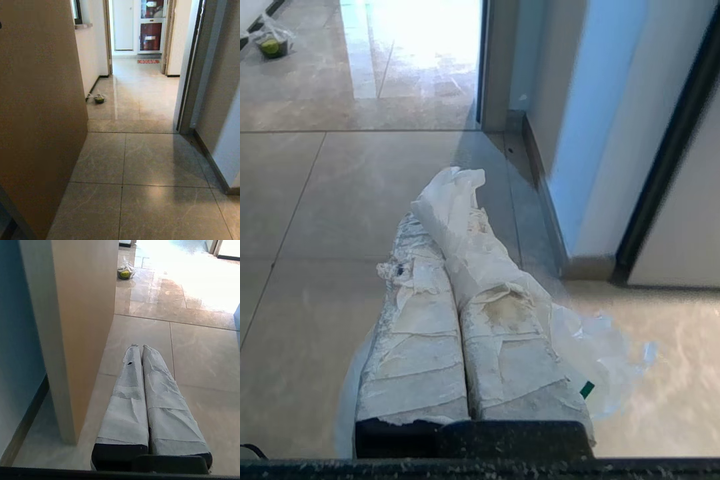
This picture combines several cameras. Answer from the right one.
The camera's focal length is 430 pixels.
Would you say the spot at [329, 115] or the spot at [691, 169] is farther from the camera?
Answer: the spot at [329, 115]
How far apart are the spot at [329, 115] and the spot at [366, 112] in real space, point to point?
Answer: 13.7 centimetres
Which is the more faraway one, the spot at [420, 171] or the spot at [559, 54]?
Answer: the spot at [420, 171]
